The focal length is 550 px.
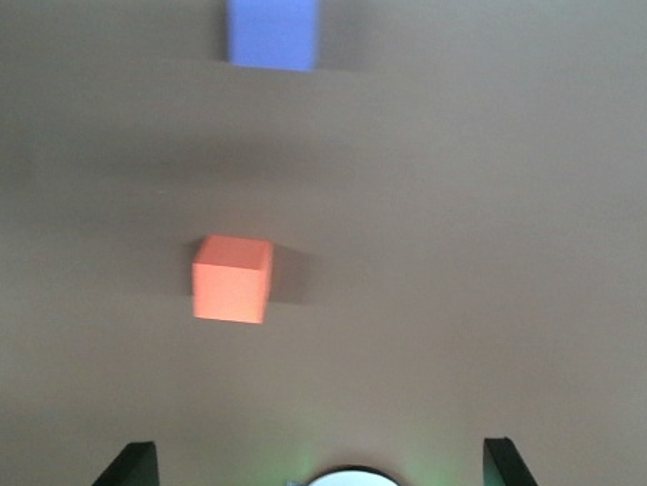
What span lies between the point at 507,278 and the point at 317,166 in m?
0.228

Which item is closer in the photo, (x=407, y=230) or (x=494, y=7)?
(x=494, y=7)

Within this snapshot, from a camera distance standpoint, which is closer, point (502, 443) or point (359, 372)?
point (502, 443)

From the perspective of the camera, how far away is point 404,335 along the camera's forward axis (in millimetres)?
606

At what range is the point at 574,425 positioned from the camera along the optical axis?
0.650m

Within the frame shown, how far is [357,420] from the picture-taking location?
66.9 cm

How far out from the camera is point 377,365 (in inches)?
24.70

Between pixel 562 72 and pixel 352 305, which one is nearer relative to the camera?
pixel 562 72

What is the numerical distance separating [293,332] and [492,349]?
222 millimetres

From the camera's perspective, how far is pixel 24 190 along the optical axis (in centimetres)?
55.8

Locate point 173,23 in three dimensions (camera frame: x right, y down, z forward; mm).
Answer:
(-126, -185, 474)

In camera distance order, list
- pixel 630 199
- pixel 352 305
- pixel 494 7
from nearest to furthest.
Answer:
pixel 494 7 → pixel 630 199 → pixel 352 305

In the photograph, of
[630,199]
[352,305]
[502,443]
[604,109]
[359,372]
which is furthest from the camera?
[359,372]

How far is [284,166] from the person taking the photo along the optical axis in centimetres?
52.5

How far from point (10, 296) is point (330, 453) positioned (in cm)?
41.5

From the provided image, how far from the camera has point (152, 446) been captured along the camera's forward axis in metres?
0.150

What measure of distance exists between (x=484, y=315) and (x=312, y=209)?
0.720 ft

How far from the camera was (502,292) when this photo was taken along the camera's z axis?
0.571 metres

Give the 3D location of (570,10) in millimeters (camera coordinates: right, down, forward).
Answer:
(204, -192, 443)

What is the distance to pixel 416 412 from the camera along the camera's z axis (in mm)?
657

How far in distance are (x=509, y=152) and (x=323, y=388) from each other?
1.115ft

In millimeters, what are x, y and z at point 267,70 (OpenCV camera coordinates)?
(-48, -150, 486)

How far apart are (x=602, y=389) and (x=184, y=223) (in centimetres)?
50.4
